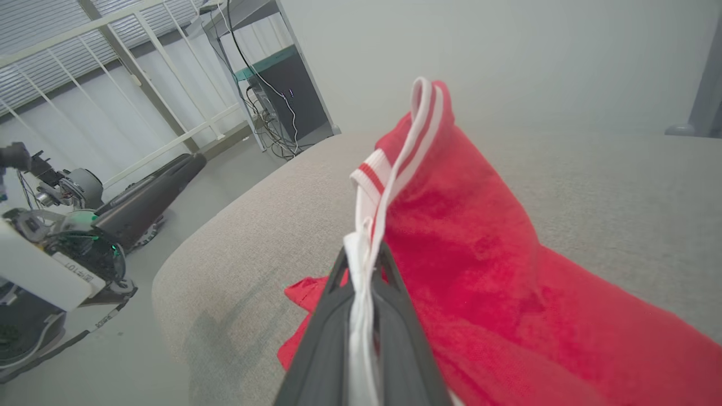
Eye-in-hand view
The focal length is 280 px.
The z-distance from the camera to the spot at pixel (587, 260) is 0.19 metres.
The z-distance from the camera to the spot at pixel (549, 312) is 0.16 metres.
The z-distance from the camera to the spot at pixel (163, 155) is 1.80 metres.
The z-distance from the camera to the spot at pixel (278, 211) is 0.45 metres.
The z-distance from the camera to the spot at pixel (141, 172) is 1.75 metres.
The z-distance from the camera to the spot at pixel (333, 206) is 0.38 metres.
